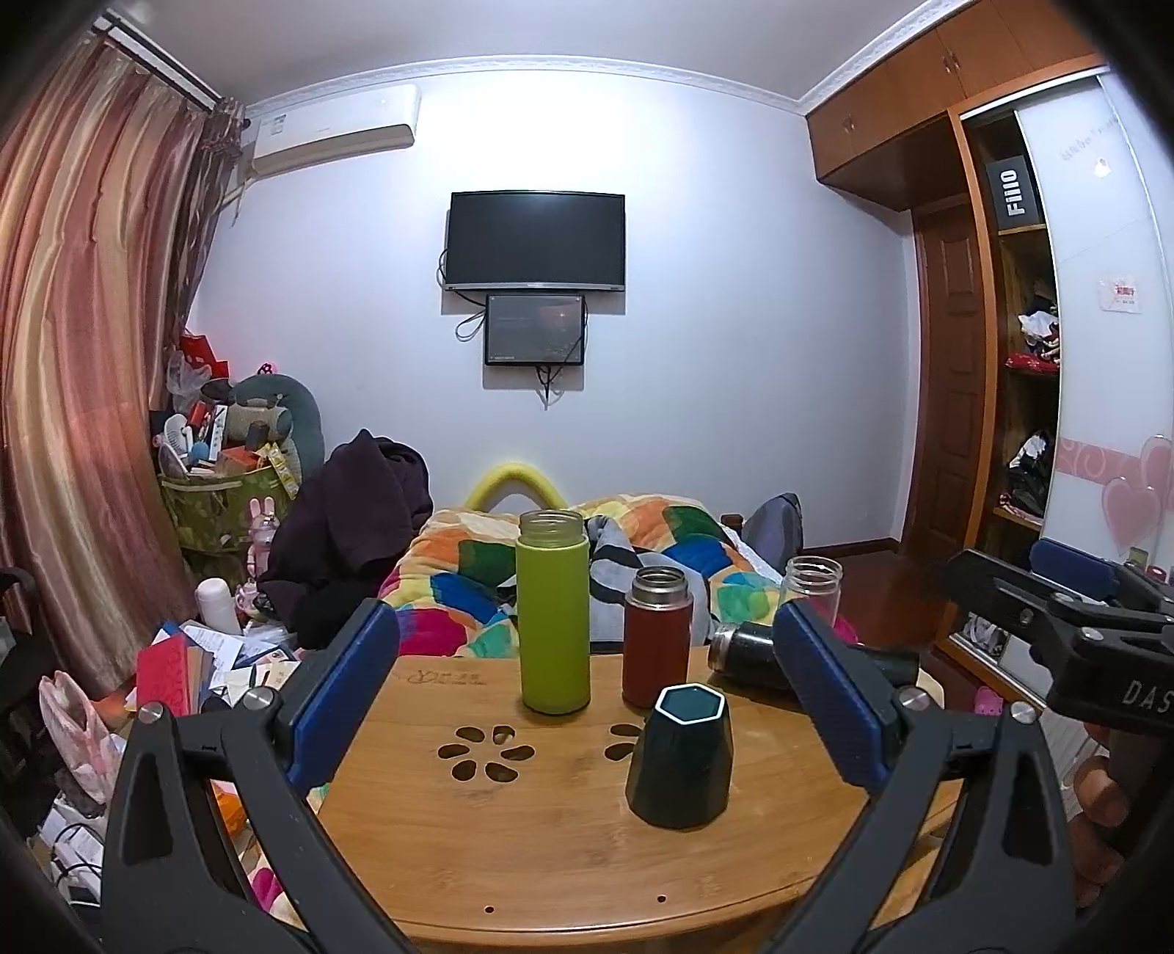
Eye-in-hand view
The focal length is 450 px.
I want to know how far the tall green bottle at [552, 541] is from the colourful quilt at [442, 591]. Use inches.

21.4

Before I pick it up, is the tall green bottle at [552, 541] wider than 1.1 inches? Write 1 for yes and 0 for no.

1

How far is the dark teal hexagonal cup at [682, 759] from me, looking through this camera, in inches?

9.1

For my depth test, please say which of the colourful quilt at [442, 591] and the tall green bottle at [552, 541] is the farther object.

colourful quilt

